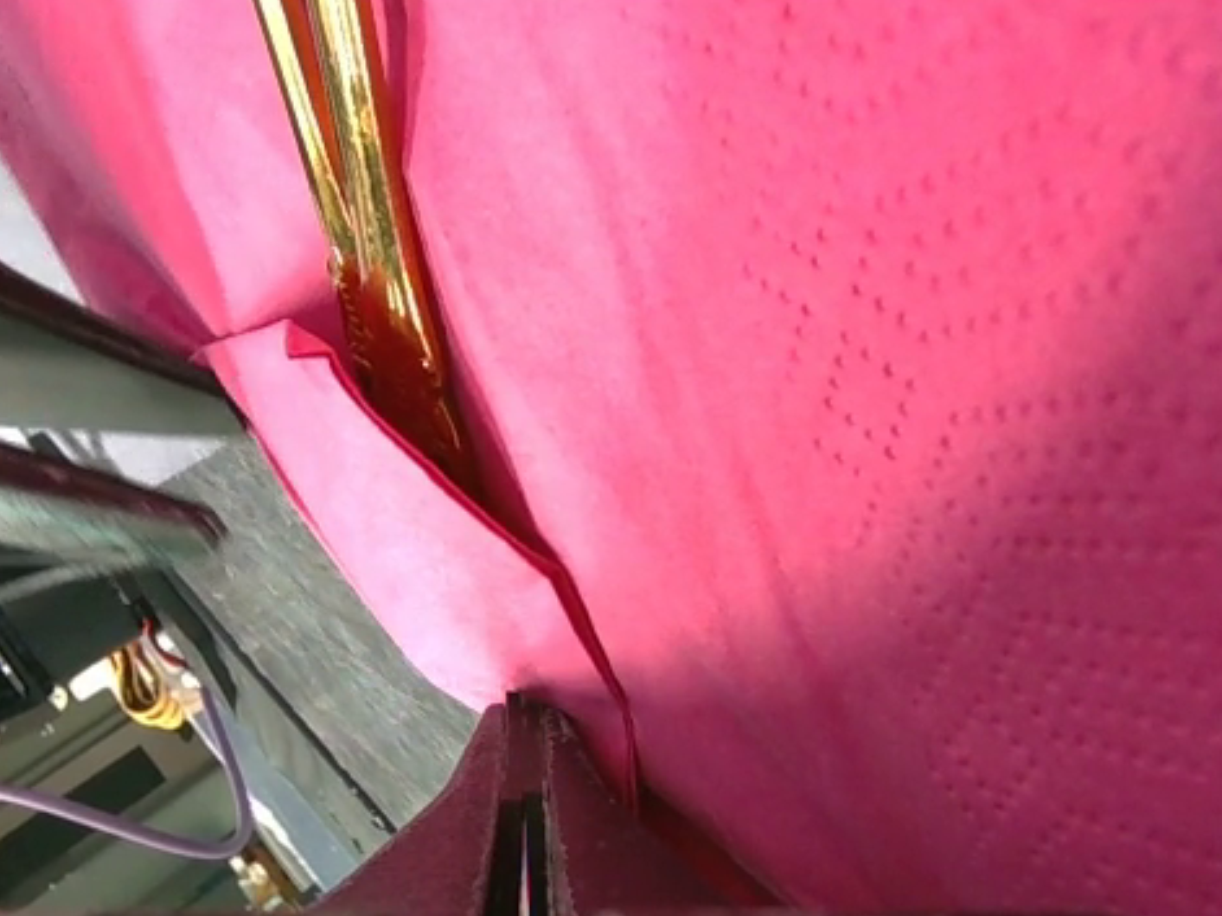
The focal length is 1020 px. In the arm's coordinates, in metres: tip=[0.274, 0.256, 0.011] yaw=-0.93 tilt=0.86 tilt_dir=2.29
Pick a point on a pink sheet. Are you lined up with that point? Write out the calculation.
Pink sheet: pixel (914, 310)
Going straight down, the gripper lands at: (534, 724)
Error right in the picture ≈ 0.034 m
Error up in the picture ≈ 0.093 m
Picture right, in the arm's axes = (cos(yaw), sin(yaw)) = (cos(-0.93), sin(-0.93)) = (0.598, -0.802)
Picture up, in the arm's axes = (-sin(yaw), cos(yaw)) = (0.802, 0.598)
Move = error right × picture right + error up × picture up = 0.034 × (0.598, -0.802) + 0.093 × (0.802, 0.598) = (0.095, 0.028) m
Goal = tip + move = (0.274, 0.256) + (0.095, 0.028) = (0.369, 0.284) m
Length of the move = √(0.095² + 0.028²) = 0.099 m
Lined up (within 0.02 m)? 0.099 ≥ 0.02, so no
